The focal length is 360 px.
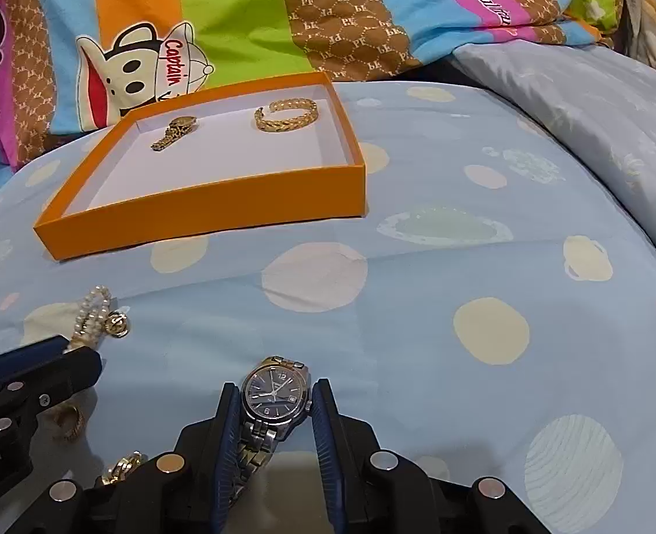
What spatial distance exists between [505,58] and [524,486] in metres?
0.432

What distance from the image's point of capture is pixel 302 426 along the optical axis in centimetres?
11.7

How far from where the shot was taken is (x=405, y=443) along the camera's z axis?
11.0 centimetres

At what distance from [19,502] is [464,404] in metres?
0.193

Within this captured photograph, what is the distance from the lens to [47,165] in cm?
33.4

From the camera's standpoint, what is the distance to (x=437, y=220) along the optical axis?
0.625ft

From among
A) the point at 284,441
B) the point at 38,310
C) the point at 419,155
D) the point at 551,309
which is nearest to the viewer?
the point at 284,441

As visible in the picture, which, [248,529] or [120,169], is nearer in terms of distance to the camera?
[248,529]

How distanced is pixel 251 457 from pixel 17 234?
0.296 meters

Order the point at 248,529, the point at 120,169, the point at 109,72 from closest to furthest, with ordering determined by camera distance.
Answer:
1. the point at 248,529
2. the point at 120,169
3. the point at 109,72

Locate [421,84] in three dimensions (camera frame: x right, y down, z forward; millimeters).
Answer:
(114, -212, 371)

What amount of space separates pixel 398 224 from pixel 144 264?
14.1 cm

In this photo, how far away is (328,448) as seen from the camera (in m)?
0.083

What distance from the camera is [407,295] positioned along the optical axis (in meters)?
0.156

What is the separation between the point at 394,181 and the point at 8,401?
0.225 metres

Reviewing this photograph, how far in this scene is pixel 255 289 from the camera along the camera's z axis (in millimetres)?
163

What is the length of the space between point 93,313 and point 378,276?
14.1 centimetres

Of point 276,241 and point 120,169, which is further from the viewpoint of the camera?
point 120,169

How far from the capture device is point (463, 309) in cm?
14.8

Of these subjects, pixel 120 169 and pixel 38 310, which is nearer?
pixel 38 310

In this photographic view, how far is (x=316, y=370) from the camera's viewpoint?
133 millimetres

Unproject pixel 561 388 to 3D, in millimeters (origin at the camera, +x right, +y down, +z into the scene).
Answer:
(97, 45, 118)

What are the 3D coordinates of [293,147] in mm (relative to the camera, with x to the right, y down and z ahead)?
(-24, -90, 261)
